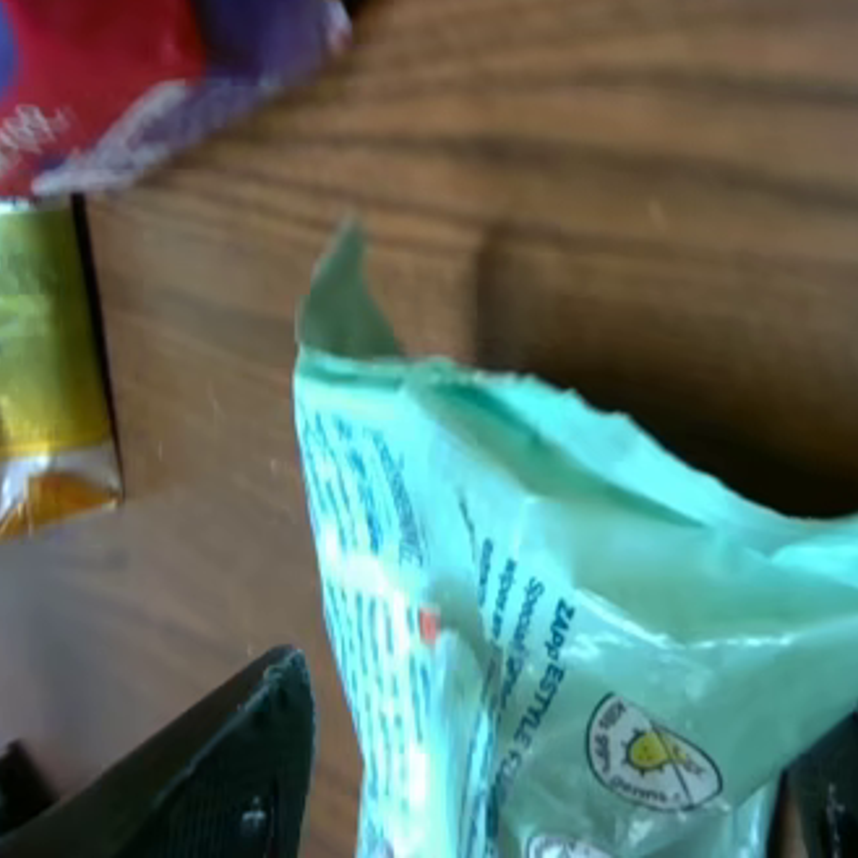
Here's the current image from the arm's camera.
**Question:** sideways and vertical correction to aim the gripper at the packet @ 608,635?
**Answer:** About 0.5 centimetres to the right and 2.3 centimetres up.

